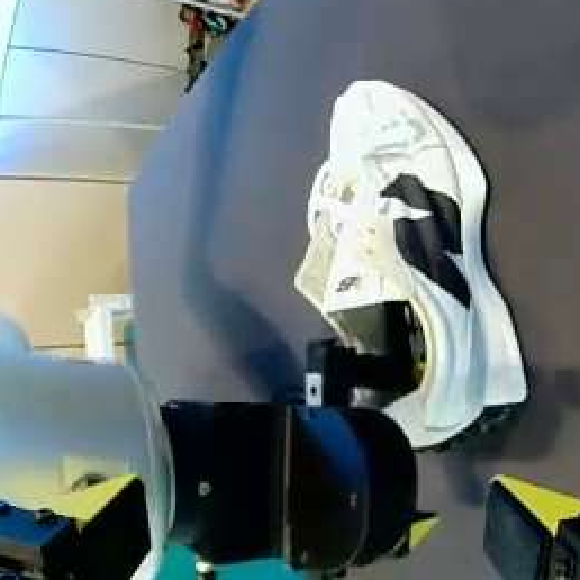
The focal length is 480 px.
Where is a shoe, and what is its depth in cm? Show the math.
Location: (399, 192)
Edge pixels: (298, 283), (481, 247)
Apparent size = √((481 - 298)² + (283 - 247)²) = 187 px
Physical size ≈ 13.1 cm
Distance = focal length × physical size / apparent size = 480 × 13.1 / 187 = 33.6 cm
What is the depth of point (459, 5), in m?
0.33
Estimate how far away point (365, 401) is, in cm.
29.3
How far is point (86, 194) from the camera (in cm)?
211.9
